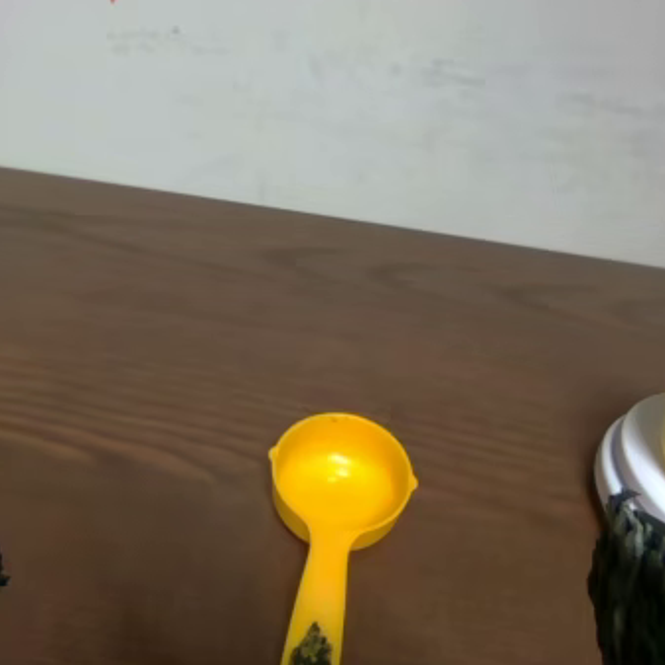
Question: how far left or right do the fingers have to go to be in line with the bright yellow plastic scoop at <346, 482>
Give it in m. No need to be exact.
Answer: 0.02 m to the right

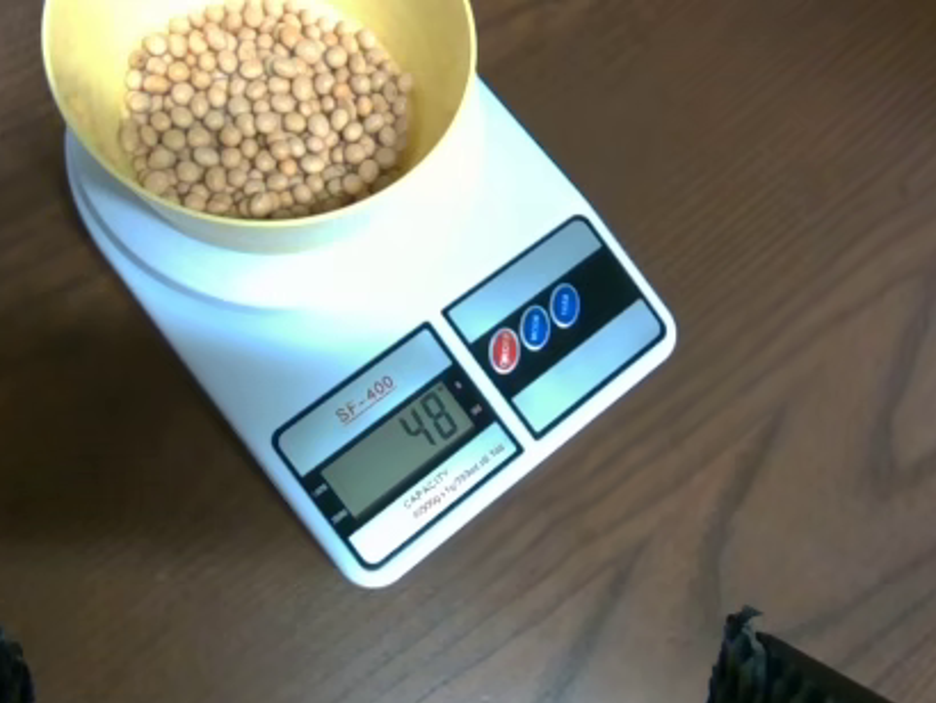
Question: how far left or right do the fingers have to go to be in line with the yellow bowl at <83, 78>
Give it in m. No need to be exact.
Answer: 0.08 m to the left

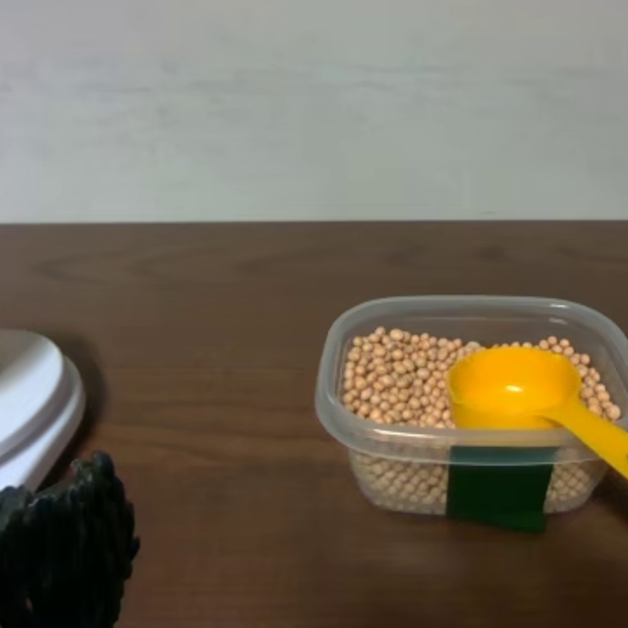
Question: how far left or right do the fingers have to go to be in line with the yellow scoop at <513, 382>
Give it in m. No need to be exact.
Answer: 0.06 m to the right

